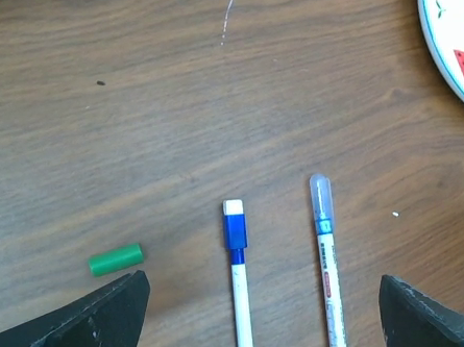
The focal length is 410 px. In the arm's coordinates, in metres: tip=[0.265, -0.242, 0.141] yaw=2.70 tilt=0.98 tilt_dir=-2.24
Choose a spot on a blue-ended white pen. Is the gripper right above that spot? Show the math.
Blue-ended white pen: at (238, 281)
Going straight down, the gripper lands at: (204, 271)
Gap right in the picture ≈ 0.021 m
Gap up in the picture ≈ -0.007 m
Picture right, in the arm's axes = (cos(yaw), sin(yaw)) = (cos(2.70), sin(2.70)) = (-0.904, 0.427)
Picture up, in the arm's axes = (-sin(yaw), cos(yaw)) = (-0.427, -0.904)
Move = gap right × picture right + gap up × picture up = 0.021 × (-0.904, 0.427) + (-0.007) × (-0.427, -0.904) = (-0.016, 0.015) m
Goal = tip + move = (0.265, -0.242) + (-0.016, 0.015) = (0.249, -0.227) m
Length of the move = √((-0.016)² + 0.015²) = 0.022 m
Lined up (within 0.02 m)? 0.022 ≥ 0.02, so no
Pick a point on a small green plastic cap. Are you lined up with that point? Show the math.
Small green plastic cap: at (116, 261)
Going straight down, the gripper lands at: (204, 271)
Gap right in the picture ≈ -0.054 m
Gap up in the picture ≈ 0.007 m
Picture right, in the arm's axes = (cos(yaw), sin(yaw)) = (cos(2.70), sin(2.70)) = (-0.904, 0.427)
Picture up, in the arm's axes = (-sin(yaw), cos(yaw)) = (-0.427, -0.904)
Move = gap right × picture right + gap up × picture up = -0.054 × (-0.904, 0.427) + 0.007 × (-0.427, -0.904) = (0.046, -0.029) m
Goal = tip + move = (0.265, -0.242) + (0.046, -0.029) = (0.311, -0.271) m
Length of the move = √(0.046² + (-0.029)²) = 0.054 m
Lined up (within 0.02 m)? 0.054 ≥ 0.02, so no
